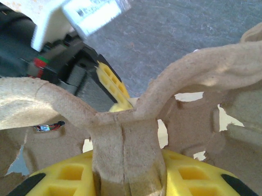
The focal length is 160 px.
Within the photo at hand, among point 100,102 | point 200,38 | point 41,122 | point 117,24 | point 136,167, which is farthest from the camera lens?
point 117,24

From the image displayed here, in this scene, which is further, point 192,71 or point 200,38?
point 200,38

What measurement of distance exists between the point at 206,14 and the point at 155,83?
0.551 meters

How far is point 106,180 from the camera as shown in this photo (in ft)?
0.200

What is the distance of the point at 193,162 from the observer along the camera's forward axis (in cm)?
7.4

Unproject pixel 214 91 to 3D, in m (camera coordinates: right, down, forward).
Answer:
(0.044, -0.003, 0.087)

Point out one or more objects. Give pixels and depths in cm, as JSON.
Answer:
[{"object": "brown pulp cup carrier", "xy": [123, 143], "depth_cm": 6.2}]

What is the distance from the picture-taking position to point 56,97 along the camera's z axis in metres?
0.062

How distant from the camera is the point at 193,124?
0.096 m

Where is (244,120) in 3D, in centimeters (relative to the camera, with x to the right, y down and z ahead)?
(7.0, 1.5, 9.9)

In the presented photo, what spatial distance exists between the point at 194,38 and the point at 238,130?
444 mm

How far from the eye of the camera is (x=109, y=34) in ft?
1.881

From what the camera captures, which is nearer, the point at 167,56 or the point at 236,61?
the point at 236,61

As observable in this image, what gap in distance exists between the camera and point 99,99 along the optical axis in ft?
0.460

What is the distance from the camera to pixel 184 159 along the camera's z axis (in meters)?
0.076

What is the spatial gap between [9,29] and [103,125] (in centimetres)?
12.1

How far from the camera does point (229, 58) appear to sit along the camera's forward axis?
6.6 cm

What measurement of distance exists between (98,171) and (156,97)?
0.037 metres
